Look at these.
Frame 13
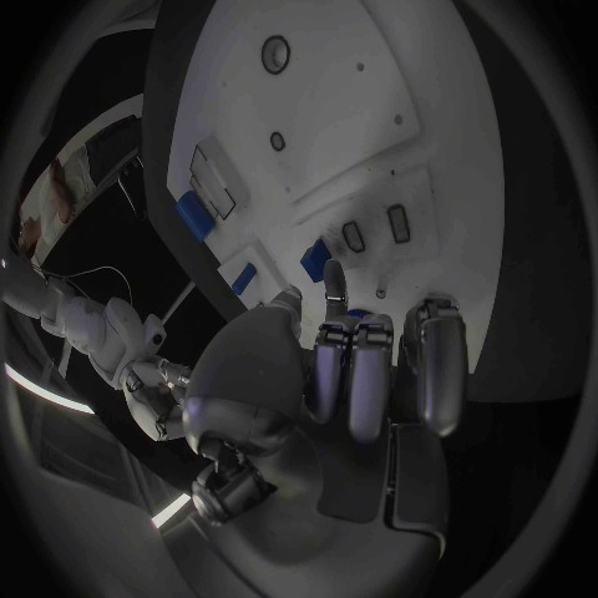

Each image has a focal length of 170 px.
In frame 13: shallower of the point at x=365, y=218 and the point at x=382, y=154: The point at x=382, y=154
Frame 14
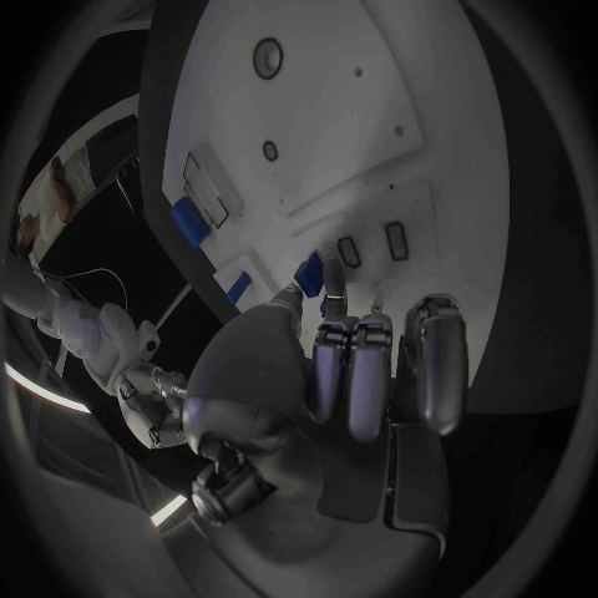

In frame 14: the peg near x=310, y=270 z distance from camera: 13.7 centimetres
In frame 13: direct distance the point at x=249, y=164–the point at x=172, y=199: 27.4 centimetres
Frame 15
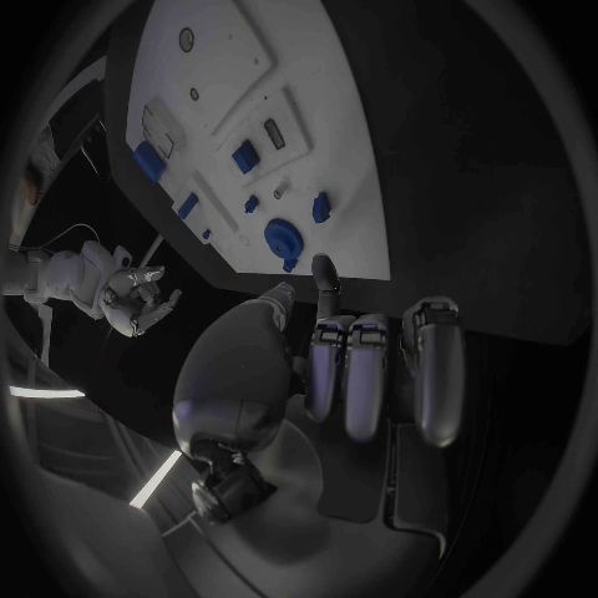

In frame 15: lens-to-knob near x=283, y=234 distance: 23.2 centimetres
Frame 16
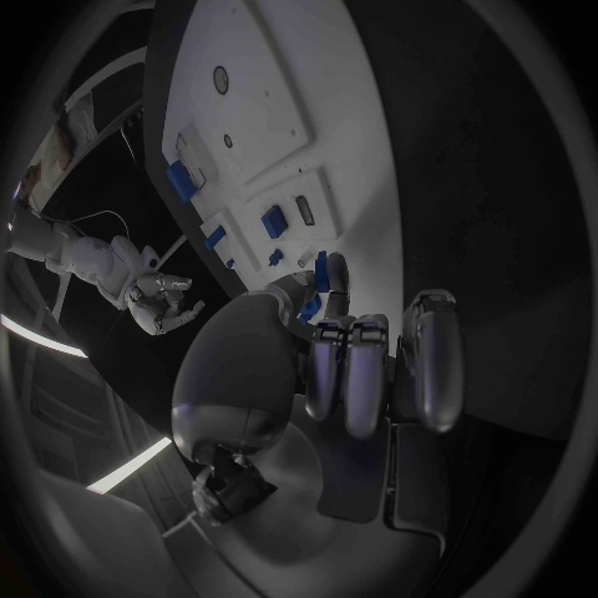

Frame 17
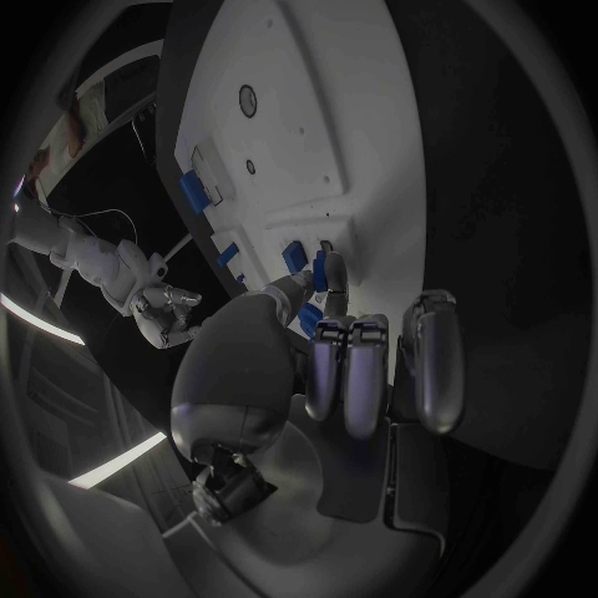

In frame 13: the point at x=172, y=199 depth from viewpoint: 28.0 centimetres
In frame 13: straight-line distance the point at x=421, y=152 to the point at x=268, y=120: 10.7 centimetres
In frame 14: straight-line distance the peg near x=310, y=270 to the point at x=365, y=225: 5.3 centimetres
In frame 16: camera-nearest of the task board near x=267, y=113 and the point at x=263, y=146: The task board near x=267, y=113
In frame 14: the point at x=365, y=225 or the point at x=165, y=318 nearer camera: The point at x=365, y=225
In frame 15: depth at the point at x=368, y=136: 10.5 centimetres
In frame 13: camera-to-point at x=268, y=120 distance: 9.8 centimetres
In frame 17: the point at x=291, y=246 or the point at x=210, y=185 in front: The point at x=291, y=246
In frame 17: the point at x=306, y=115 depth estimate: 8.0 centimetres
